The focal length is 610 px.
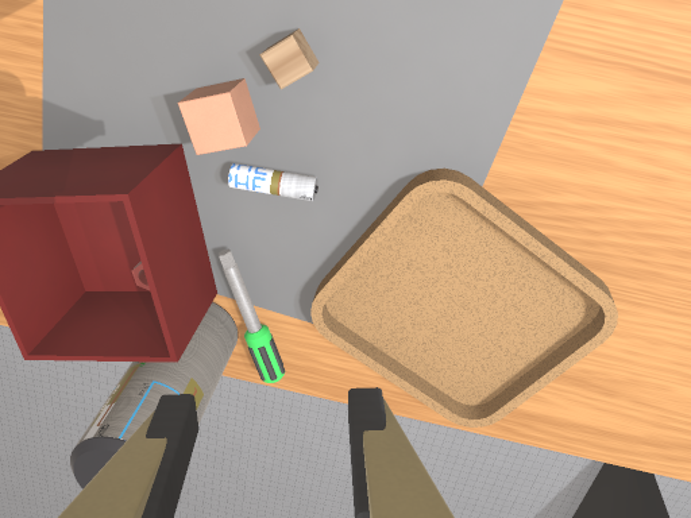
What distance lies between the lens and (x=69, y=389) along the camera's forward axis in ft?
5.482

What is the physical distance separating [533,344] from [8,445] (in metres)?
1.897

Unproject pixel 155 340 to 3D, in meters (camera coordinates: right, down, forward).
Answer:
(-0.113, 0.049, 0.365)

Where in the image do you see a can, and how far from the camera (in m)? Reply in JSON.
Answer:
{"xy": [149, 387], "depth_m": 0.337}

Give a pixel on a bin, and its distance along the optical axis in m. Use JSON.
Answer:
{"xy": [96, 255], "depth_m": 0.407}

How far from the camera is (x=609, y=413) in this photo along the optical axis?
0.419 meters

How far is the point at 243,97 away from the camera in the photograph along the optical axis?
329 millimetres

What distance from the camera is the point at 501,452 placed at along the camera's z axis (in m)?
1.567

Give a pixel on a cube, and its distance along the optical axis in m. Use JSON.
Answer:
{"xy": [219, 116], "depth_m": 0.317}

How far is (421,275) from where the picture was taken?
38.0cm

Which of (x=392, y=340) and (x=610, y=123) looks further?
(x=392, y=340)

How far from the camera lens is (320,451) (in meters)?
1.657

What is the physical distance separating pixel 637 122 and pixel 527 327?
0.455 ft

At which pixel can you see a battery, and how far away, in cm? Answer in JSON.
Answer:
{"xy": [273, 182], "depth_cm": 35.0}

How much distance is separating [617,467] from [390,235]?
135.3 cm

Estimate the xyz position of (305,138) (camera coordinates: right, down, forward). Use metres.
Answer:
(-0.023, -0.069, 0.348)

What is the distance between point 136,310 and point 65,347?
4.8 cm

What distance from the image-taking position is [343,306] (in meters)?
0.400

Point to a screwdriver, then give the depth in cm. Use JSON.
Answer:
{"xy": [255, 329], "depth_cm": 40.7}

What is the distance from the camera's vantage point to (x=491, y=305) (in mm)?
384

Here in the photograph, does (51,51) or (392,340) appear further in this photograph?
(392,340)

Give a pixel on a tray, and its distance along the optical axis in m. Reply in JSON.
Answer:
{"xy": [462, 301], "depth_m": 0.385}

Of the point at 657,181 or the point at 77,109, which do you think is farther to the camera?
the point at 77,109
